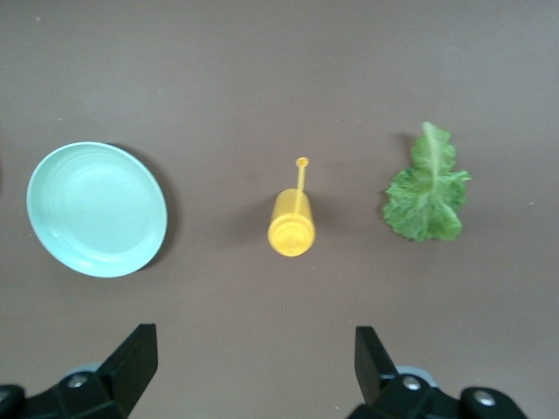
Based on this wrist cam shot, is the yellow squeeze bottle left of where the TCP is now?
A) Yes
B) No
B)
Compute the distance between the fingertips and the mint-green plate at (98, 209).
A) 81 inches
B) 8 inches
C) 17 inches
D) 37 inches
C)
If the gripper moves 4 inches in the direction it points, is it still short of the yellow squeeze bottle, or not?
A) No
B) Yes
B)
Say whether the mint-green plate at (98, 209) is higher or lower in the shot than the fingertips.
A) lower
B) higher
B)
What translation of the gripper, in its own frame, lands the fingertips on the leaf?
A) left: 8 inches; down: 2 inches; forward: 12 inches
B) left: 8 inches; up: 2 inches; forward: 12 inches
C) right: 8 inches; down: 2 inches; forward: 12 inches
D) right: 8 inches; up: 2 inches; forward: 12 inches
D)
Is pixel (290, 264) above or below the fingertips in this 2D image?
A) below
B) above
B)
